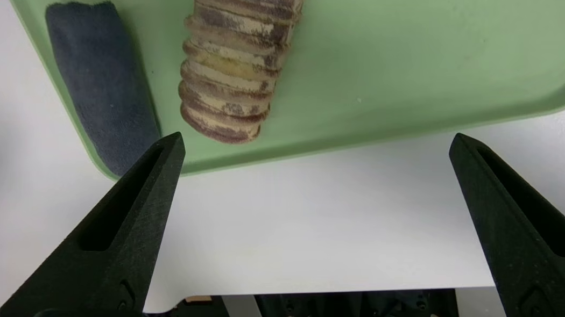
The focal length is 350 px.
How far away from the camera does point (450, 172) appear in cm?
24.7

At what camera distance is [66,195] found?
368 millimetres

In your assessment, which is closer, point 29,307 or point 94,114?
point 29,307

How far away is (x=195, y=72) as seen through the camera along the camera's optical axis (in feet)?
0.74

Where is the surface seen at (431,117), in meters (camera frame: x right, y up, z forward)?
(0.100, 0.028, 0.233)

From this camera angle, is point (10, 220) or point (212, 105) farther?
point (10, 220)

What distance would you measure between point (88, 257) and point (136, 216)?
0.54 inches

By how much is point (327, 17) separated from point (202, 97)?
97mm

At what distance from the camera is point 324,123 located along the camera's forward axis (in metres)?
0.26

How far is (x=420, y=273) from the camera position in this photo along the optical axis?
28.7 cm

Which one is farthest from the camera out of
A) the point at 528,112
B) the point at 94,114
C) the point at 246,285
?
the point at 246,285

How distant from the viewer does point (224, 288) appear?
0.36 meters

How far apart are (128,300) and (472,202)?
0.314ft

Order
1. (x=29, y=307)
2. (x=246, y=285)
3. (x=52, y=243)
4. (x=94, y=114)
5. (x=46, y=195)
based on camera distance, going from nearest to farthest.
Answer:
(x=29, y=307), (x=94, y=114), (x=246, y=285), (x=46, y=195), (x=52, y=243)

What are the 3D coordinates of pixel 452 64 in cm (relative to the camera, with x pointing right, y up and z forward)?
(10.7, 5.9, 21.8)

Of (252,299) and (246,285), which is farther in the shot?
(252,299)

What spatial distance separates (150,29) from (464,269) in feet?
1.01

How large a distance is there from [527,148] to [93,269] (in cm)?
25.5

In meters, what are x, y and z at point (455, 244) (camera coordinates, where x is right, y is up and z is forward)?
(0.134, -0.067, 0.267)

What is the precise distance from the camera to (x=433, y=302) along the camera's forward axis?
435 millimetres

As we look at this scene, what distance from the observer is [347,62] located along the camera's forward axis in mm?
235

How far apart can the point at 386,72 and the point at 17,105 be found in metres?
0.34

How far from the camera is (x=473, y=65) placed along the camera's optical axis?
215 mm
